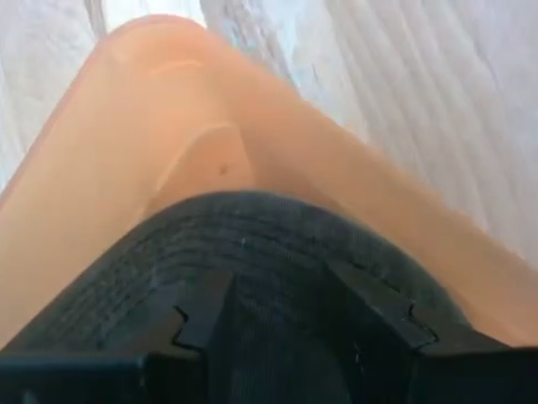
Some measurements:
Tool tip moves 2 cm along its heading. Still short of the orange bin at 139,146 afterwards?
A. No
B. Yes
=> B. Yes
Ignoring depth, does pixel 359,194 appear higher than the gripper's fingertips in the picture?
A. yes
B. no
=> A. yes
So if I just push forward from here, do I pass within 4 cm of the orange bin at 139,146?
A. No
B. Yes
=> A. No
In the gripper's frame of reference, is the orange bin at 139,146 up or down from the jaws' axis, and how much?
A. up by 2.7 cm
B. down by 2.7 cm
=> A. up by 2.7 cm
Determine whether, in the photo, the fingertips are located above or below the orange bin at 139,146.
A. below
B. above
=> A. below
